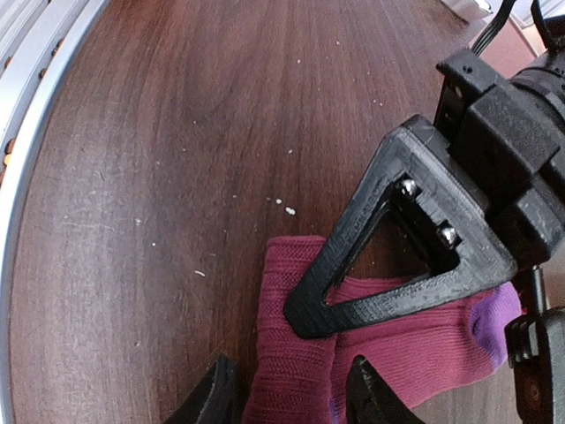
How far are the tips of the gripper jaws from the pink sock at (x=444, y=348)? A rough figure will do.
About 11 centimeters.
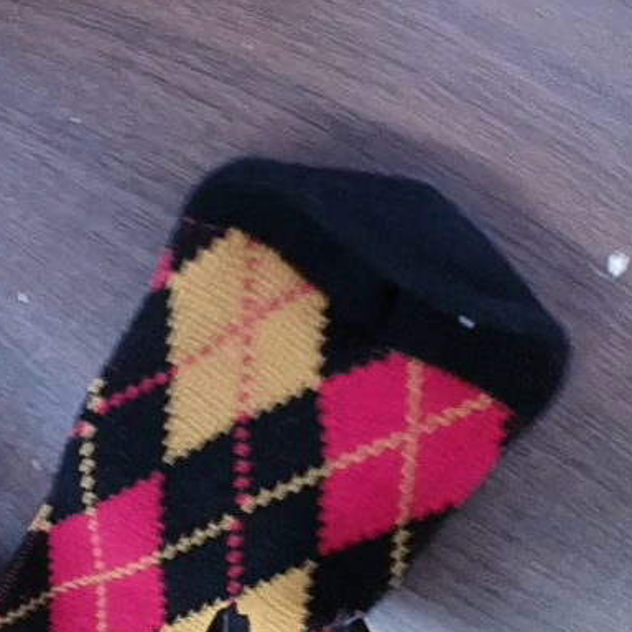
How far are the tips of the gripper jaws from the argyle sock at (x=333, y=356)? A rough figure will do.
About 5 centimeters.
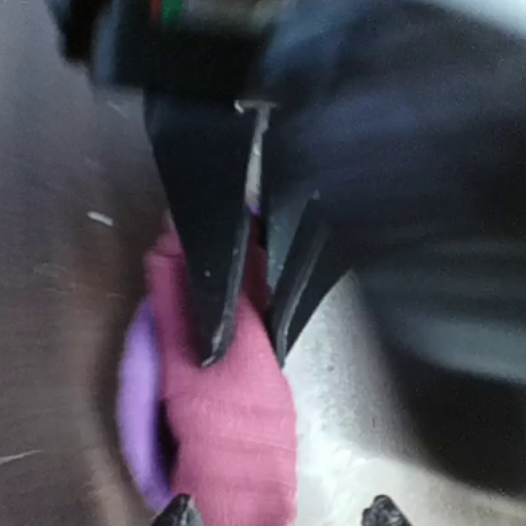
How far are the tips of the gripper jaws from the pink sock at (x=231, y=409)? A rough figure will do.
About 4 centimeters.
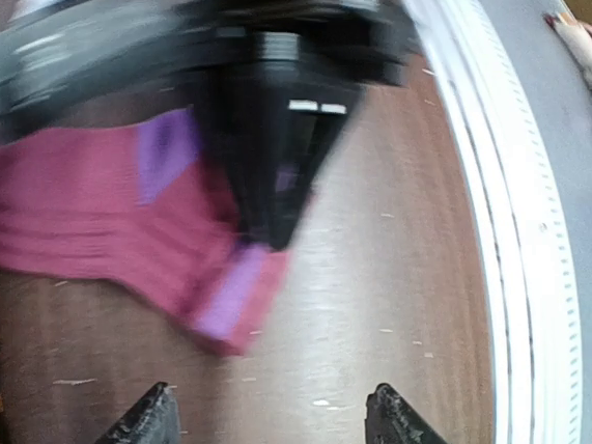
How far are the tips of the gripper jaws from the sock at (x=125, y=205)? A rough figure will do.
About 11 centimeters.
